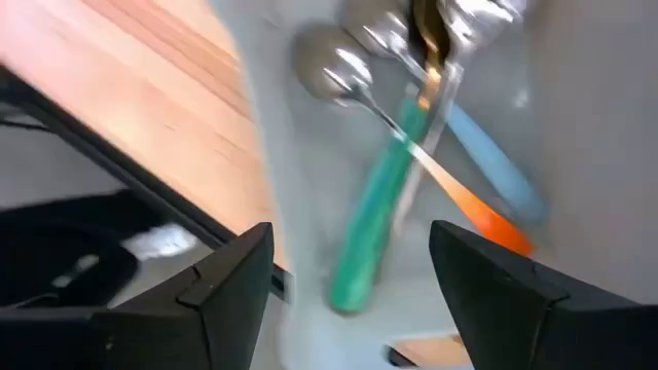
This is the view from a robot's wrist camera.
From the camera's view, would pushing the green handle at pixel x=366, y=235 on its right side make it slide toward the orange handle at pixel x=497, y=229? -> no
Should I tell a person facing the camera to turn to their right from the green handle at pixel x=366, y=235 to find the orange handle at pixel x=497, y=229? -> no
